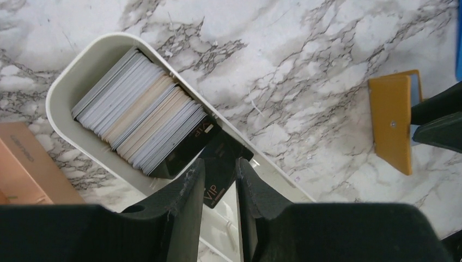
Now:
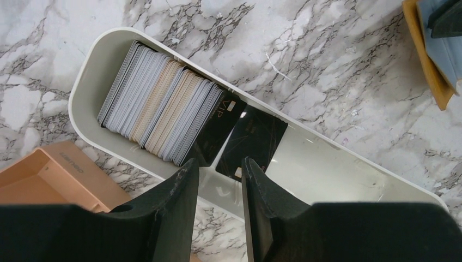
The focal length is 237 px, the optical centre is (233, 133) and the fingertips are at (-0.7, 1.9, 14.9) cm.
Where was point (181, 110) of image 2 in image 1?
[163, 122]
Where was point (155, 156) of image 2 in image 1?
[125, 161]
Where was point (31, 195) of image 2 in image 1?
out of view
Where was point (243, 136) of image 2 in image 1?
[211, 157]
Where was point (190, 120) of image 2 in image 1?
[170, 134]
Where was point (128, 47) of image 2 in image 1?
[125, 50]
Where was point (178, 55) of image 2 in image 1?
[174, 72]
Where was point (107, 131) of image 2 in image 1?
[79, 126]
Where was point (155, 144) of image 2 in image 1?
[128, 149]
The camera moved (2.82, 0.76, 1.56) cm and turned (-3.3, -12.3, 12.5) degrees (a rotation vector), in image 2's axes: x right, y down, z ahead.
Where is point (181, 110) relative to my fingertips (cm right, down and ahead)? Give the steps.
In image 1: (163, 122)
Lens distortion: small
With the camera's turn undone = (163, 122) rotated by (3.3, 12.3, -12.5) degrees = (213, 118)
Parallax in x = 213 − 181 = 32 px
Pixels from centre = 213 − 233 = -20 px
Depth = (focal length × move right − pixels from centre × move ahead) ÷ parallax = (237 × 2.82 − (-20) × 1.56) ÷ 32 = (668.34 − (-31.2)) ÷ 32 = 699.54 ÷ 32 = 21.9 cm
Right of the camera = (x − centre x) × depth ÷ focal length = (181 − 233) × 21.9 ÷ 237 = -4.8 cm
Down from the camera = (y − centre y) × depth ÷ focal length = (110 − 133) × 21.9 ÷ 237 = -2.1 cm
Offset = (right, down, depth) − fingertips = (-4.8, -2.1, 21.9) − (-0.7, 1.9, 14.9) = (-4.1, -4.0, 7.0) cm
Is that point where the fingertips would close? no
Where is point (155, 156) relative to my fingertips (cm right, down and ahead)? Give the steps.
In image 1: (125, 161)
Lens distortion: small
With the camera's turn undone = (125, 161) rotated by (3.3, 12.3, -12.5) degrees = (188, 162)
Parallax in x = 188 − 155 = 33 px
Pixels from centre = 188 − 233 = -45 px
Depth = (focal length × move right − pixels from centre × move ahead) ÷ parallax = (237 × 2.82 − (-45) × 1.56) ÷ 33 = (668.34 − (-70.2)) ÷ 33 = 738.54 ÷ 33 = 22.4 cm
Right of the camera = (x − centre x) × depth ÷ focal length = (155 − 233) × 22.4 ÷ 237 = -7.4 cm
Down from the camera = (y − centre y) × depth ÷ focal length = (156 − 133) × 22.4 ÷ 237 = 2.2 cm
Offset = (right, down, depth) − fingertips = (-7.4, 2.2, 22.4) − (-0.7, 1.9, 14.9) = (-6.7, 0.3, 7.5) cm
Is that point where the fingertips would close? no
